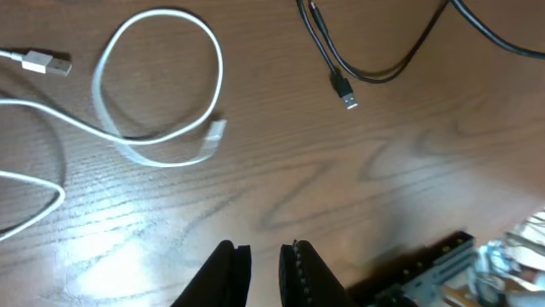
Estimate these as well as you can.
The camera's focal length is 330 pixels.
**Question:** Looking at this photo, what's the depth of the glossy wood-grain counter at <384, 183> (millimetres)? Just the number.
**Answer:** 427

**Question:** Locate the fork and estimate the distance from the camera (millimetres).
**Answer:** no fork in this image

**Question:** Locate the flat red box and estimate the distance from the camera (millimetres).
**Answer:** not visible

